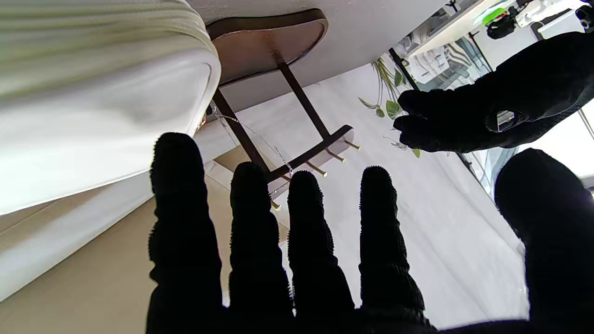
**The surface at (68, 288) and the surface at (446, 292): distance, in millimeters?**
About 888 mm.

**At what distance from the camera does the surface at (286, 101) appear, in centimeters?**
About 71.9 cm.

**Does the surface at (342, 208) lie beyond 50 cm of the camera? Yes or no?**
Yes

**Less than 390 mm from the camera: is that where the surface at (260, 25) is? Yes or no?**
Yes

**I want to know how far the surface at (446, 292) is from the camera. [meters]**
Close to 0.756 m.

